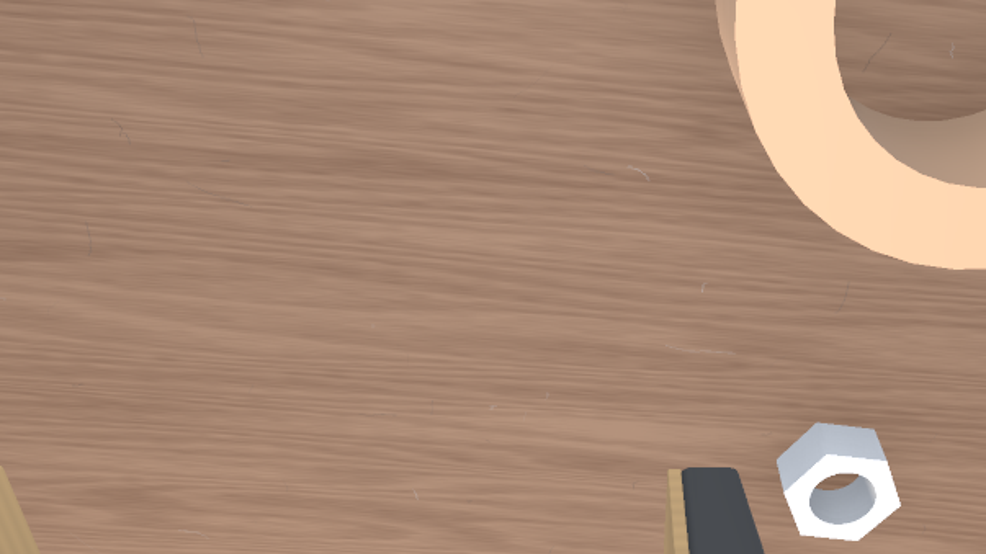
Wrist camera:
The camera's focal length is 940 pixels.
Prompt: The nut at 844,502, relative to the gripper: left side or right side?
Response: right

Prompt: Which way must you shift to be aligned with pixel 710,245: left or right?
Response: right

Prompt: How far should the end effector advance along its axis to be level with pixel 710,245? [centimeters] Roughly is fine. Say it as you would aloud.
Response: fifteen centimetres

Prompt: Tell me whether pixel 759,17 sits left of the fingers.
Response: no

